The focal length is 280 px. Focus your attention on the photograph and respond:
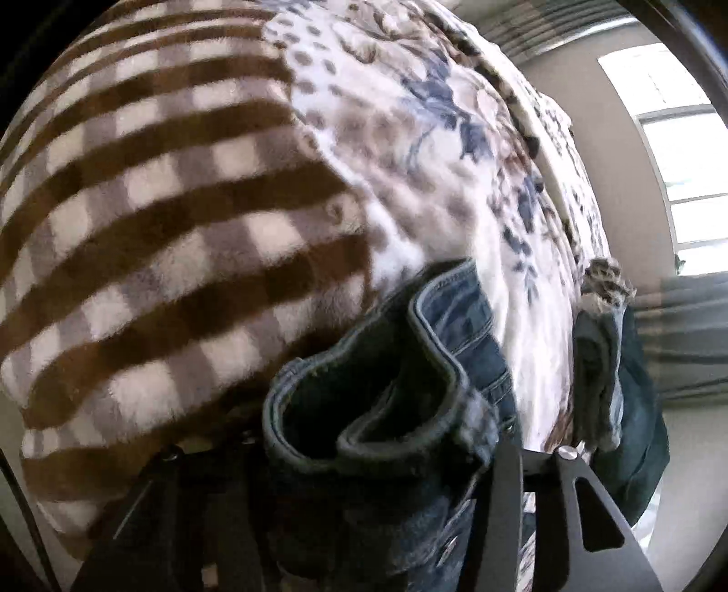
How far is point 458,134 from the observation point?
7.59 inches

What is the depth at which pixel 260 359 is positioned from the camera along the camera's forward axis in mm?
86

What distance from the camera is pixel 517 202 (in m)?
0.258

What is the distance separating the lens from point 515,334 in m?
0.214

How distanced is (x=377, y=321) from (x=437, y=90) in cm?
22.6

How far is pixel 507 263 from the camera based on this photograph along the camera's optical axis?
0.709 ft

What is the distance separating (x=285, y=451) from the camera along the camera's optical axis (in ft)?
0.209

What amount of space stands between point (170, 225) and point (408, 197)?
0.380 feet

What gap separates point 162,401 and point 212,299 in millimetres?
37

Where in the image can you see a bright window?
(683, 160)

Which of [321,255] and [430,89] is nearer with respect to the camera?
[321,255]

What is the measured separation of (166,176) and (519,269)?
0.890ft

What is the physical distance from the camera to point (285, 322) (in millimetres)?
92

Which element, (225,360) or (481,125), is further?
(481,125)

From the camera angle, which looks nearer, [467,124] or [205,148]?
[205,148]

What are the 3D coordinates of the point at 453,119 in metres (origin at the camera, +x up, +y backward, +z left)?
(0.162, -0.193, -0.075)

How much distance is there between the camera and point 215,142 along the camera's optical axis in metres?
0.078

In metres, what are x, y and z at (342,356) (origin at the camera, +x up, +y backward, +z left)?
(-0.016, -0.090, 0.008)
